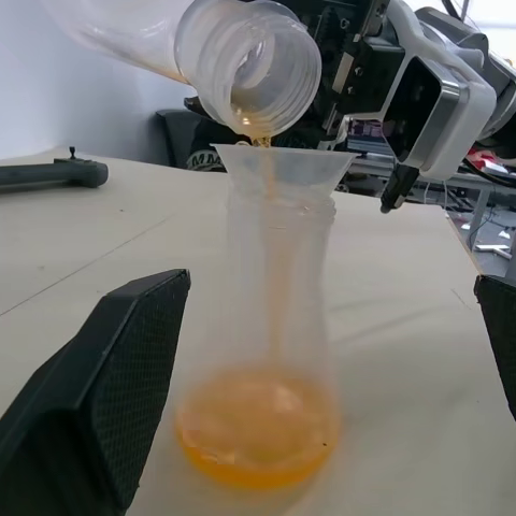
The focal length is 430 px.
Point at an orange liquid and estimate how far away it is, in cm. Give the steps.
Pixel: (258, 427)
Edge pixels: (181, 439), (336, 416)
Apparent size = sqrt((336 - 181)**2 + (439 - 416)**2) = 157 px
Actual size ~ 8.2 cm
Distance = focal length * actual size / apparent size = 430 * 8.2 / 157 = 22.5 cm
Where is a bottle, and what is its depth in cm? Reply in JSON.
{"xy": [273, 90], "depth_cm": 16.1}
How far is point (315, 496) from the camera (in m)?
0.186
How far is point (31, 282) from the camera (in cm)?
33.8
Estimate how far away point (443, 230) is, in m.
0.633
